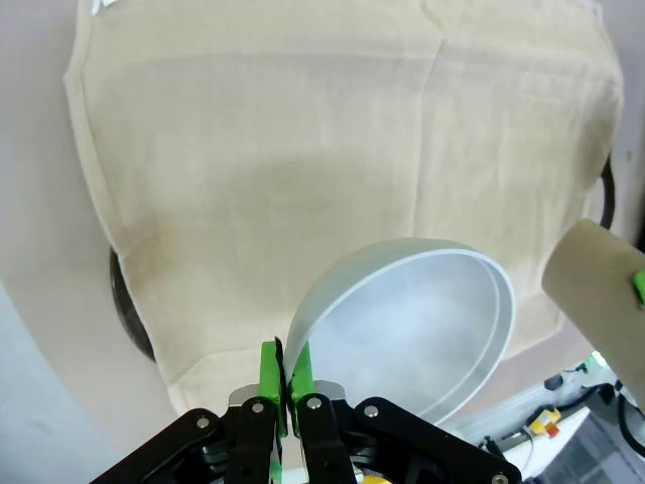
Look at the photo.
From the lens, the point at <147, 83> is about 16 cm away.
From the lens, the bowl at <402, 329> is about 17 cm away.
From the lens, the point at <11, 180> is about 18 cm away.
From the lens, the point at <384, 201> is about 24 cm away.
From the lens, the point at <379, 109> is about 21 cm away.
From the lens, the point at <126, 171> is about 18 cm away.
